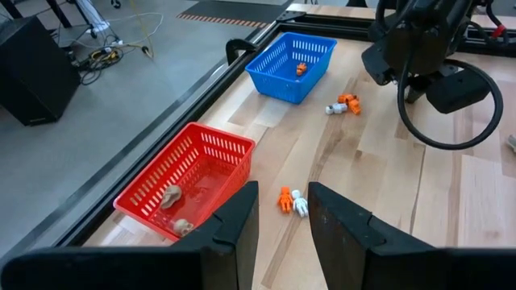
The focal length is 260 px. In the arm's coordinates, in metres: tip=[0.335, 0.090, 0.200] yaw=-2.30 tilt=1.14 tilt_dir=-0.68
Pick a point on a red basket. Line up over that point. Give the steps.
Red basket: at (189, 181)
Where the gripper would land: below the image
Error right in the image ≈ -0.136 m
Error up in the image ≈ 0.170 m
Image right, in the arm's axes = (cos(yaw), sin(yaw)) = (cos(-2.30), sin(-2.30)) = (-0.666, -0.746)
Image up, in the arm's axes = (-sin(yaw), cos(yaw)) = (0.746, -0.666)
Move = error right × image right + error up × image up = -0.136 × (-0.666, -0.746) + 0.170 × (0.746, -0.666) = (0.217, -0.012) m
Target = tip + move = (0.335, 0.090) + (0.217, -0.012) = (0.552, 0.078) m
Length of the move = √(0.217² + (-0.012)²) = 0.217 m
Lined up before the move (within 0.02 m)? 0.217 ≥ 0.02, so no
